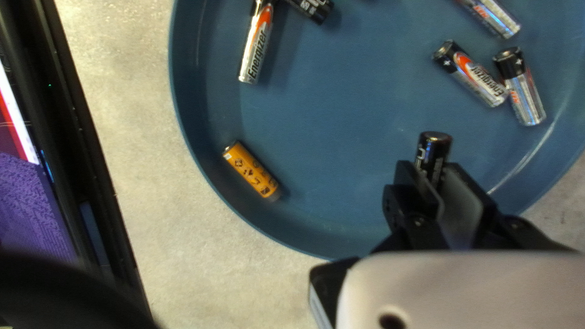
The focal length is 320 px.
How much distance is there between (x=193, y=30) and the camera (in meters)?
0.178

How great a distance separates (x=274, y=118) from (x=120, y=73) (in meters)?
0.099

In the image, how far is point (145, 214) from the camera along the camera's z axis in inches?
9.52

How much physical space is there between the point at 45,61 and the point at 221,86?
10.7 cm

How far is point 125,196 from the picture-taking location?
23.6 centimetres

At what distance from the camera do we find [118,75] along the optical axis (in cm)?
20.0

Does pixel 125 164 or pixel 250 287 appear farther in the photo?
pixel 250 287

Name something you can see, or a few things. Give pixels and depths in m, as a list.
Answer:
- black battery (433, 146): 0.143 m

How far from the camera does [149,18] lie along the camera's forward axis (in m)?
0.187

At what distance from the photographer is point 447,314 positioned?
0.207 ft

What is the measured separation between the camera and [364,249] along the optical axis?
238mm

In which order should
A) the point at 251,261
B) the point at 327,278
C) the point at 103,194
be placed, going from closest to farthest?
1. the point at 327,278
2. the point at 103,194
3. the point at 251,261

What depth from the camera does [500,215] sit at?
0.116 meters

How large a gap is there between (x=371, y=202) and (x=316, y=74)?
4.00 inches

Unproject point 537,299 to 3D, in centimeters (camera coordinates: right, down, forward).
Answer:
(5.1, 2.8, 6.6)

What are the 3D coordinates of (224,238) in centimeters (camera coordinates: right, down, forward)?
(-5.0, 6.1, 25.1)

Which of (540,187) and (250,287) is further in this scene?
(250,287)

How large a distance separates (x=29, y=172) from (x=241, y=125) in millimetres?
155
